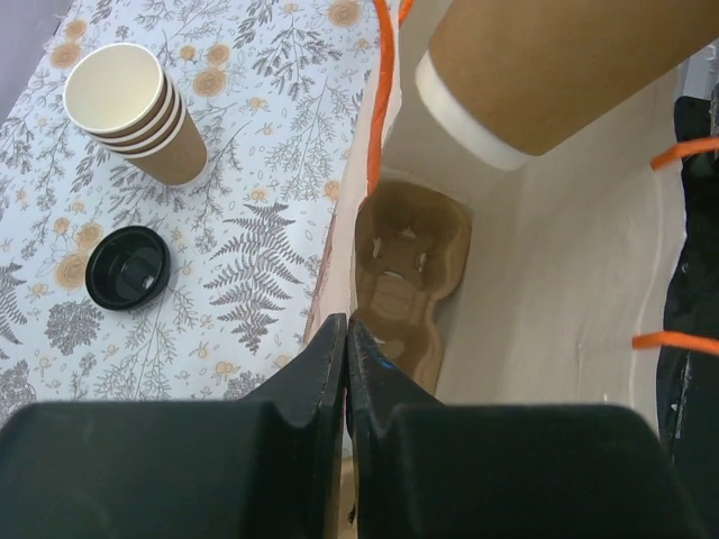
the brown pulp cup tray near column 412, row 230 left/right of gripper ... right
the black lid sideways correction ... 9 in left
sensor-to-black lid distance ... 18 in
